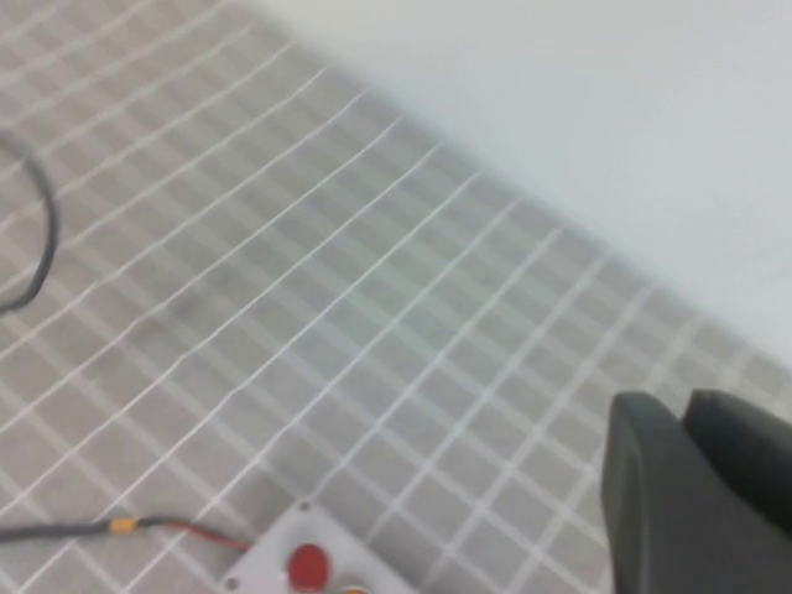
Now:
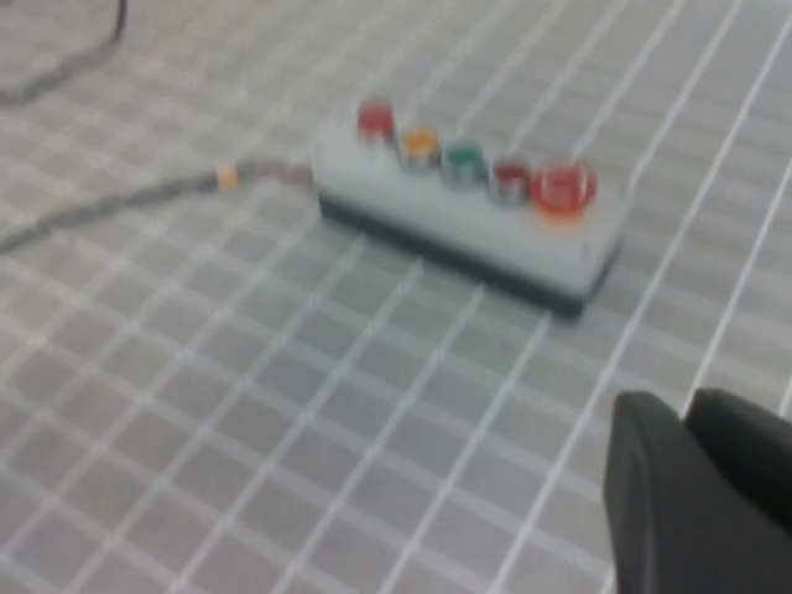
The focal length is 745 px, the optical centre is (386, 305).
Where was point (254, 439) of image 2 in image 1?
out of view
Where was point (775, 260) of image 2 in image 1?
out of view
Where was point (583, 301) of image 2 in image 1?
out of view
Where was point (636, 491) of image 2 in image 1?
on the gripper
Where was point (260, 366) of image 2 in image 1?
out of view
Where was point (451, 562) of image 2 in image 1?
out of view
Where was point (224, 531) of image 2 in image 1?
out of view
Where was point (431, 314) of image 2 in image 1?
out of view
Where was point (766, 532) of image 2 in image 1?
on the gripper
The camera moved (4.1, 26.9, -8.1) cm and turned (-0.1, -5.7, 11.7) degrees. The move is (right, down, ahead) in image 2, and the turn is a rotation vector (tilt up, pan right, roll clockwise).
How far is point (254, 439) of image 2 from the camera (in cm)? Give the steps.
Match in image 1: out of view, so can't triangulate
Depth ≈ 45.1 cm
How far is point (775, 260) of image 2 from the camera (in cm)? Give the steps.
Match in image 1: out of view, so can't triangulate
Depth ≈ 50.8 cm
